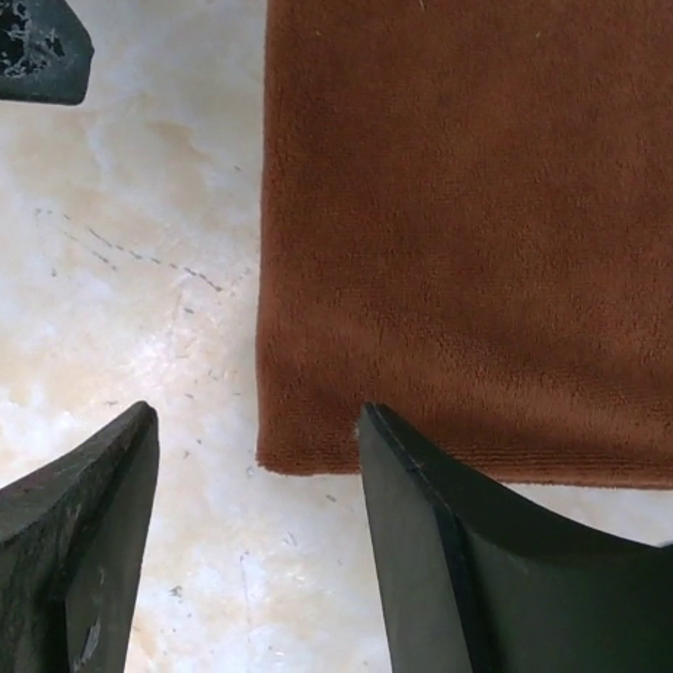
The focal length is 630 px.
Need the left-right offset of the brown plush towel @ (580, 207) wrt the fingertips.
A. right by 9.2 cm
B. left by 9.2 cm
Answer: A. right by 9.2 cm
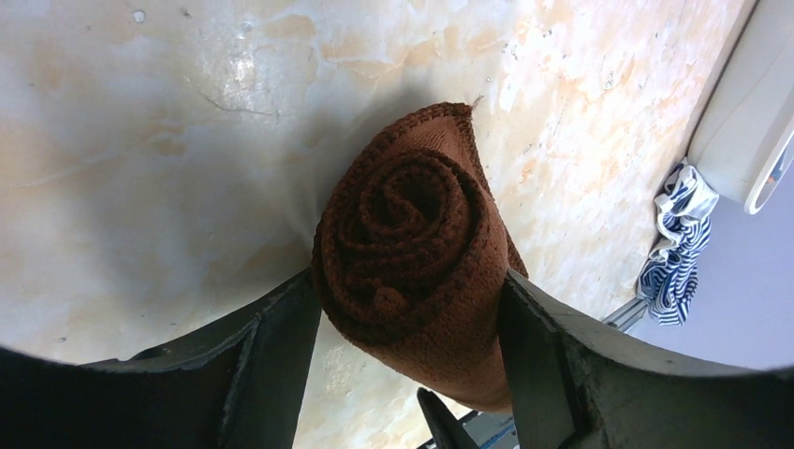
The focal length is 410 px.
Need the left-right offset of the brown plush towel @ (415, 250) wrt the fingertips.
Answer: Right by 0.3 cm.
